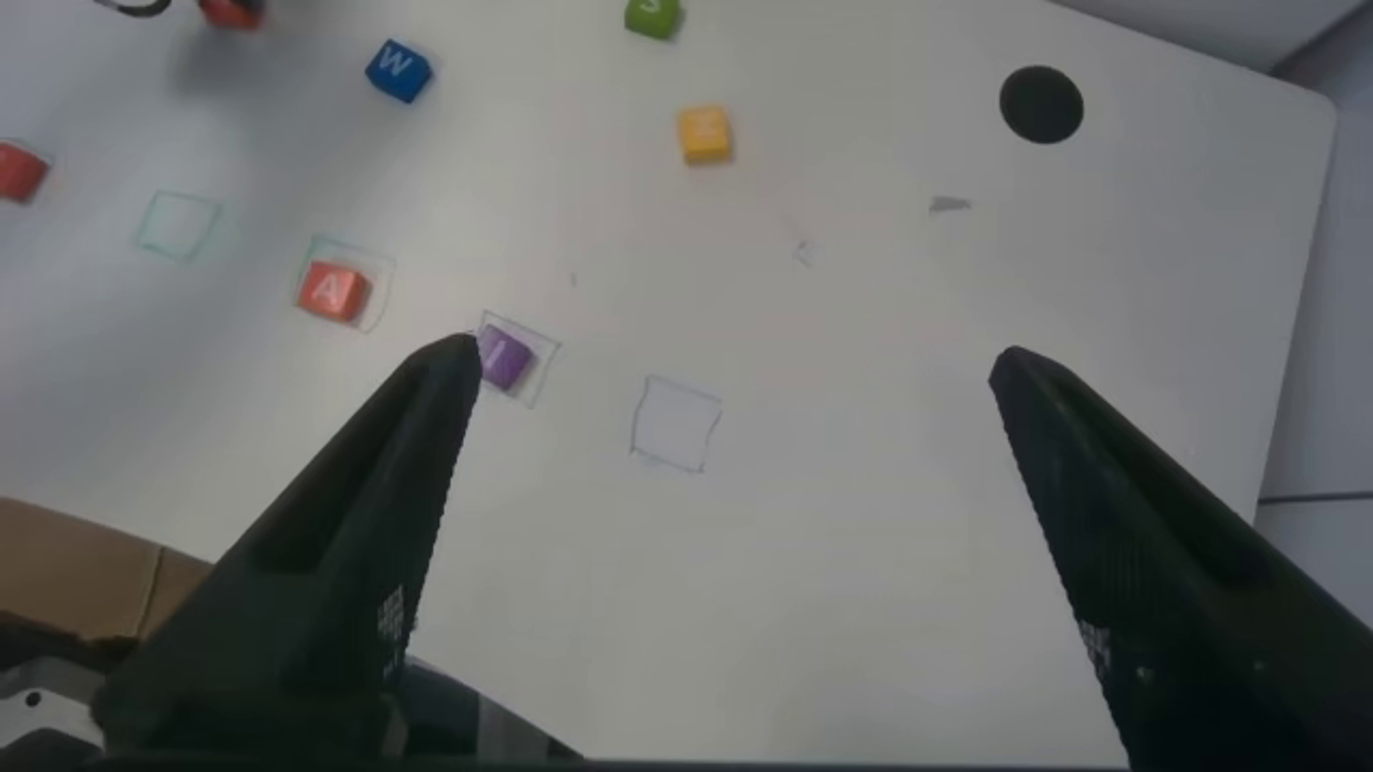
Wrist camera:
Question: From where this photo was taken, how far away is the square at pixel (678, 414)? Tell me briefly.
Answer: Measured from the camera, the square at pixel (678, 414) is 43.3 centimeters away.

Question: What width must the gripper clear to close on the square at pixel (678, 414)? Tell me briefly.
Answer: The square at pixel (678, 414) has a width of 4.9 centimeters.

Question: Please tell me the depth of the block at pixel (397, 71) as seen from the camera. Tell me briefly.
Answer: The block at pixel (397, 71) sits 44.9 centimeters from the camera.

